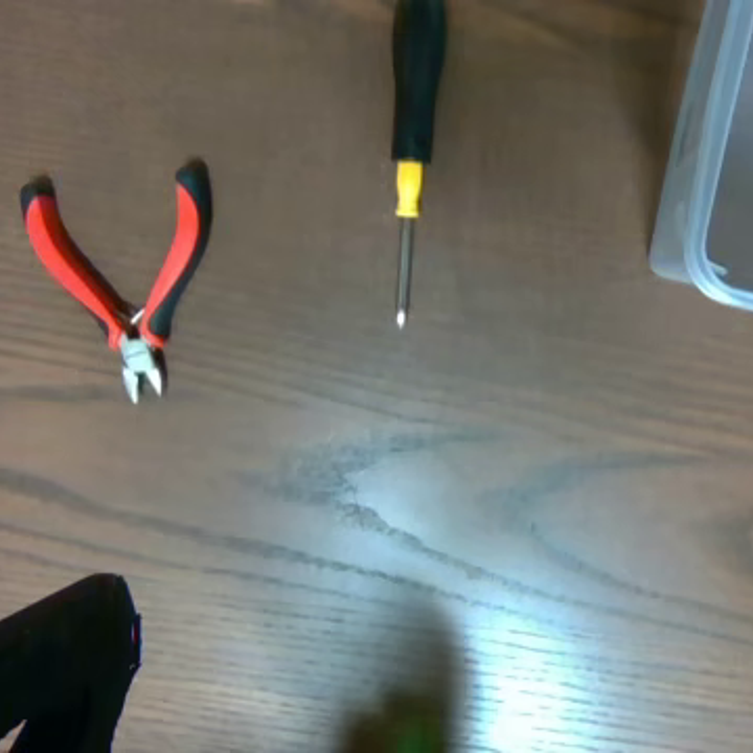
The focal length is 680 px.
<question>Tell me whether the black-and-yellow screwdriver sits left of the fingers.</question>
<answer>yes</answer>
<question>In this picture, how far from the camera is the black-and-yellow screwdriver? Give it in mm. Tell me briefly.</question>
<answer>Somewhere near 301 mm.</answer>
